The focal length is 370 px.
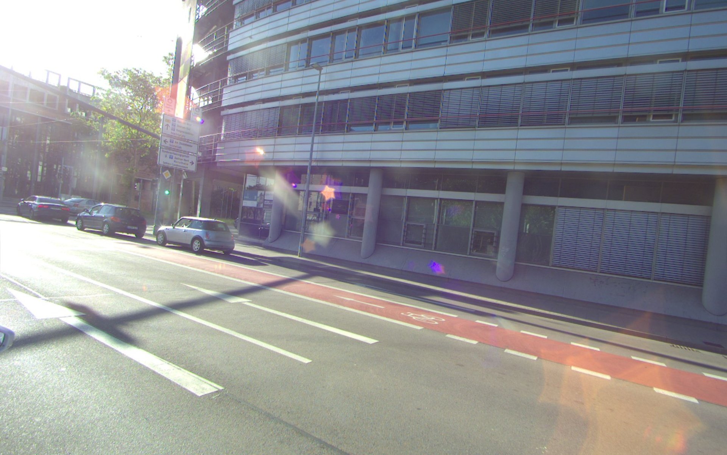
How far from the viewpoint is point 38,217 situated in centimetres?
2172

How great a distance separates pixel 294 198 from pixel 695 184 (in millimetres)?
16974

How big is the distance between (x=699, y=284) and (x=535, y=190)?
5652 millimetres

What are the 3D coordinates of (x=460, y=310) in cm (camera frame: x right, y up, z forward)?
(249, -182, 978)

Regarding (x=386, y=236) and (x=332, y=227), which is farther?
(x=332, y=227)

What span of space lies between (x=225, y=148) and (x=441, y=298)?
16829mm

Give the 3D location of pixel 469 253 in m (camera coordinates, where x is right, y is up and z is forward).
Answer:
(4.23, -0.63, 15.13)

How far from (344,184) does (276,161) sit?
3.93 metres

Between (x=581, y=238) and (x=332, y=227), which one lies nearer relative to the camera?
(x=581, y=238)

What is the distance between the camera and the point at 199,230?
15.1 meters

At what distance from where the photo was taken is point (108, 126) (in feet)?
129

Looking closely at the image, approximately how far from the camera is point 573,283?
42.5 feet

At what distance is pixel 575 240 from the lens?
43.8 ft

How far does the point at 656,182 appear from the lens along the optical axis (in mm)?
12441

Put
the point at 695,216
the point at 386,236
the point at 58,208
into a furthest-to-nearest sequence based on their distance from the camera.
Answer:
1. the point at 58,208
2. the point at 386,236
3. the point at 695,216

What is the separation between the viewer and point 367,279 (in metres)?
13.6

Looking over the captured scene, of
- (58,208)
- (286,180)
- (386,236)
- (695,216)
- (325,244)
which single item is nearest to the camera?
(695,216)

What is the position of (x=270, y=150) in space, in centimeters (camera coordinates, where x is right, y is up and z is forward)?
(-497, 443, 1975)

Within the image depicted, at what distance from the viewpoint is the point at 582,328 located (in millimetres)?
9689

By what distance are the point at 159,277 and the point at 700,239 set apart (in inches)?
615

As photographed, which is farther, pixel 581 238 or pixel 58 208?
pixel 58 208

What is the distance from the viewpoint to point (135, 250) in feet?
44.4

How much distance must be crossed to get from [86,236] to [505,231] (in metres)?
17.7
